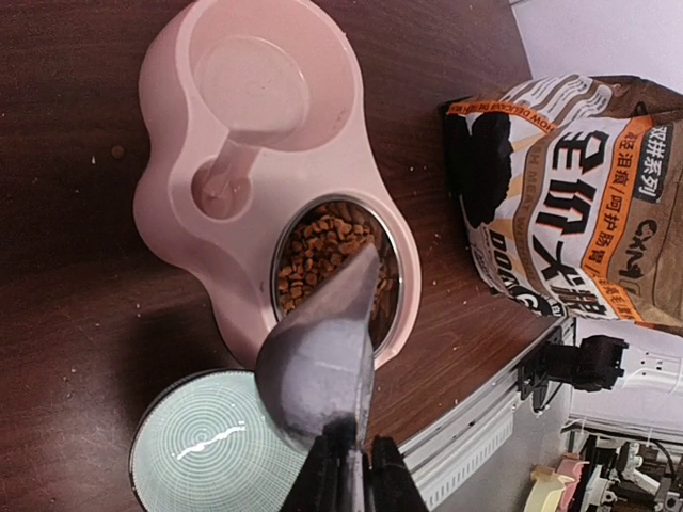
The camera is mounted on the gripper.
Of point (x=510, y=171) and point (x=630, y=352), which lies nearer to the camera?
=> The closer one is point (x=510, y=171).
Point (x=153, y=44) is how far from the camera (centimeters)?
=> Close to 18.2 centimetres.
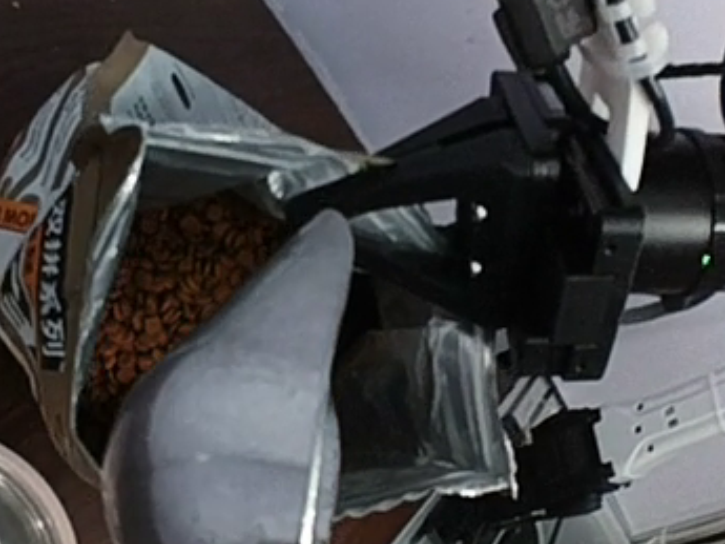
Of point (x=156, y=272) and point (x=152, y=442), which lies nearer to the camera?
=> The closer one is point (x=152, y=442).
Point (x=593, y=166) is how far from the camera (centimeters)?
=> Close to 20.1 centimetres.
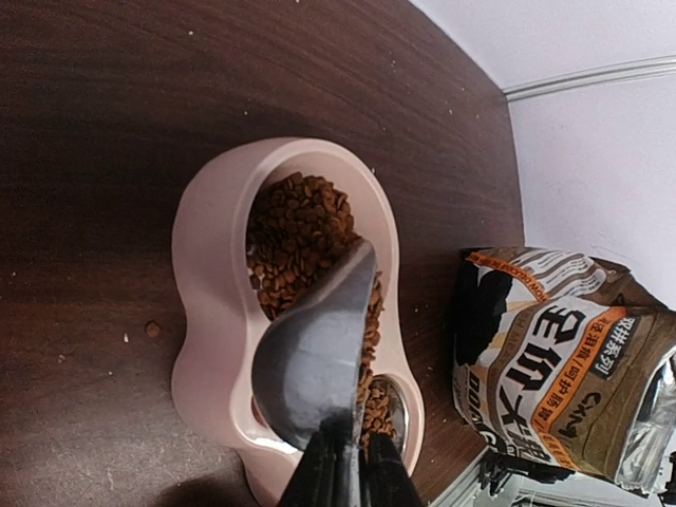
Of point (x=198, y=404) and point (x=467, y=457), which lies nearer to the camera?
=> The closer one is point (x=198, y=404).
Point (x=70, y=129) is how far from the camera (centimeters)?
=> Close to 14.2 centimetres.
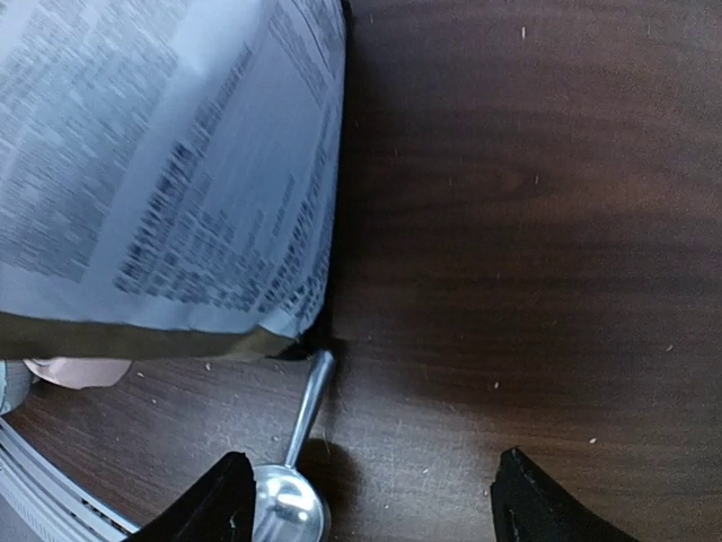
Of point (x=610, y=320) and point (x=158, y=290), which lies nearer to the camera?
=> The closer one is point (x=158, y=290).
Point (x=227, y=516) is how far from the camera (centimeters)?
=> Close to 7.5 centimetres.
